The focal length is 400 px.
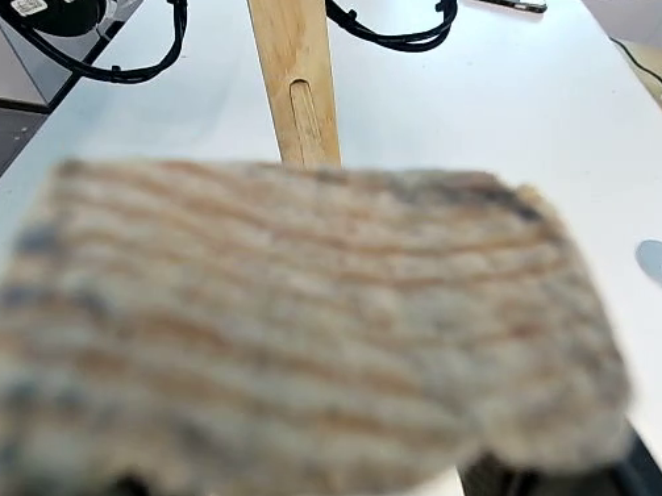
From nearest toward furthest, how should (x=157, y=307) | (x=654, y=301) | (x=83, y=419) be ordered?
1. (x=83, y=419)
2. (x=157, y=307)
3. (x=654, y=301)

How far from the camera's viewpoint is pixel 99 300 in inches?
2.99

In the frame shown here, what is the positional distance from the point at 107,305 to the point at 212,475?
0.122ft

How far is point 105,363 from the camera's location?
69 millimetres

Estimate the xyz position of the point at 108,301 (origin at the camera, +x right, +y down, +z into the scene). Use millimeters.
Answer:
(-43, 10, 77)

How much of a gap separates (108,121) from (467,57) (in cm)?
44.4

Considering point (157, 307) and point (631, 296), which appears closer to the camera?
point (157, 307)

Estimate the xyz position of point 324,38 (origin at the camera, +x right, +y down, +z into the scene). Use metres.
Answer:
(-0.003, -0.091, 0.171)

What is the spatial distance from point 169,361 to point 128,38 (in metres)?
0.51

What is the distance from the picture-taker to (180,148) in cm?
35.8

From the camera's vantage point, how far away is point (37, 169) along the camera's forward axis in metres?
0.32

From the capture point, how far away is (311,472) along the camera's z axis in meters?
0.09

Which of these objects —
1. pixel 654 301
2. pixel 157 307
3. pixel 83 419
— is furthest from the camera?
pixel 654 301

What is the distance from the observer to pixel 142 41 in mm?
453

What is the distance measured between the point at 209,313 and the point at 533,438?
64 millimetres

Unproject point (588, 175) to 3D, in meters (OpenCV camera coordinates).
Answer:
(0.263, -0.074, 0.413)

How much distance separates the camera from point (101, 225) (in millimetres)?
93

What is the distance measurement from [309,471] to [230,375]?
3.0cm

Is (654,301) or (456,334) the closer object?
(456,334)

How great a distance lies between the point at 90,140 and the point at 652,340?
0.48m

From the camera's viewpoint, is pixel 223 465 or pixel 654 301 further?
pixel 654 301

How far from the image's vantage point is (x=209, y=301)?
0.09 m

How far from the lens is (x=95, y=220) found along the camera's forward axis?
9.4 centimetres
